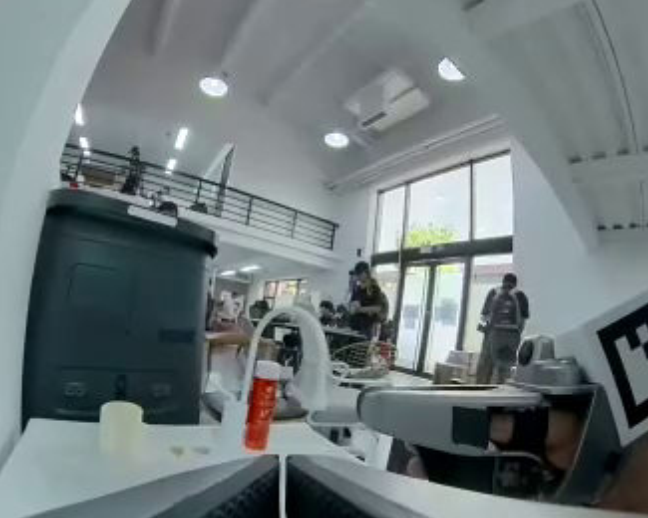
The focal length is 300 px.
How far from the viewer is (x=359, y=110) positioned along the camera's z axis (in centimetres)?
585.6

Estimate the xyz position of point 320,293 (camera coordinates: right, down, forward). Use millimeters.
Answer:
(-88, 861, 7480)

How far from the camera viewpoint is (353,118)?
6363 millimetres

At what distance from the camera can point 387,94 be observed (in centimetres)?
543.1

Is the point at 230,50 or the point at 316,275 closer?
the point at 230,50

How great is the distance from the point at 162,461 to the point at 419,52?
19.601 ft

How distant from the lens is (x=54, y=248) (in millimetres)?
532

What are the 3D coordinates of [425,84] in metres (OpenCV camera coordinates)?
(1.891, -3.187, 5.246)

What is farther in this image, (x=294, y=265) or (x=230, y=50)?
(x=294, y=265)

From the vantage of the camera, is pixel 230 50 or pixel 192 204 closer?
pixel 230 50

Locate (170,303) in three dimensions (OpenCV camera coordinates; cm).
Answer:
(-41.6, 11.4, 74.3)

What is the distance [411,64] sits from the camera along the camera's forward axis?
4888mm

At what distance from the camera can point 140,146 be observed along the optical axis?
17.390 ft

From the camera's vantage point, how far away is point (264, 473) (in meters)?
0.080

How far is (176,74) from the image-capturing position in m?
4.860

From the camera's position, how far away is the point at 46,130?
0.391m

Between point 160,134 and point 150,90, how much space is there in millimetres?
873

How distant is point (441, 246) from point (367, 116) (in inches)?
114.43

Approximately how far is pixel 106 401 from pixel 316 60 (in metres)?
5.883

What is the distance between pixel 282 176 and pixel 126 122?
3.468m

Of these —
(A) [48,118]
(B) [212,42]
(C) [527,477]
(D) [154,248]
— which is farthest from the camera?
(B) [212,42]

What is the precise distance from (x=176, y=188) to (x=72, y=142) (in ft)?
7.546

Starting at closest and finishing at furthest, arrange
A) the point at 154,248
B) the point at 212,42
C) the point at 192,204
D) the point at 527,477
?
the point at 527,477, the point at 154,248, the point at 212,42, the point at 192,204
